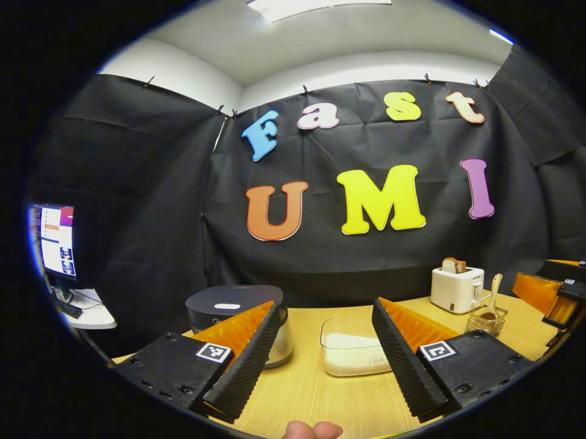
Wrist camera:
Q1. With the white toaster near (456, 288) as zero, what's the depth of the spot at (437, 189)?
A1. 20.8 cm.

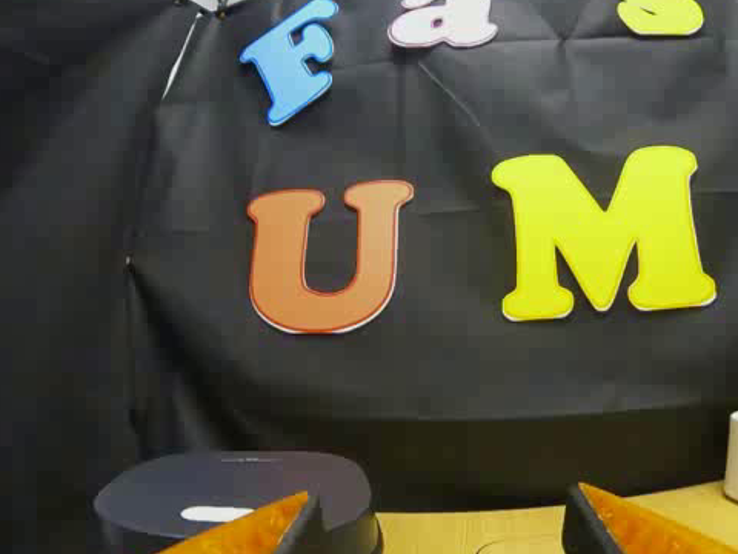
Q2. With the spot at (646, 79) as zero, what's the depth of the spot at (240, 76)?
A2. 36.6 cm.

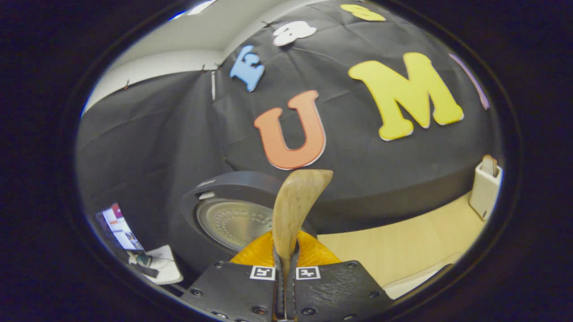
Q3. With the spoon near (295, 210) as zero, what's the depth of the spot at (218, 89)?
A3. 67.7 cm.

